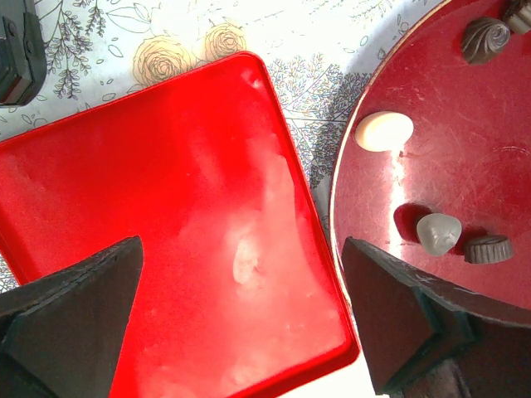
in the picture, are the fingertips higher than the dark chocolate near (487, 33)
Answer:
no
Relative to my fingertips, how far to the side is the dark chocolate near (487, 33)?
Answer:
right by 158 mm
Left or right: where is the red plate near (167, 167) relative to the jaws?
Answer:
left
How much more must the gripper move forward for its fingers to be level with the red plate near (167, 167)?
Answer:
about 88 mm
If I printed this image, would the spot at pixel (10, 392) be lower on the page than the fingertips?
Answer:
yes
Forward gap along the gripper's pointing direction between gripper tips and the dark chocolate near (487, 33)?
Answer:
about 151 mm
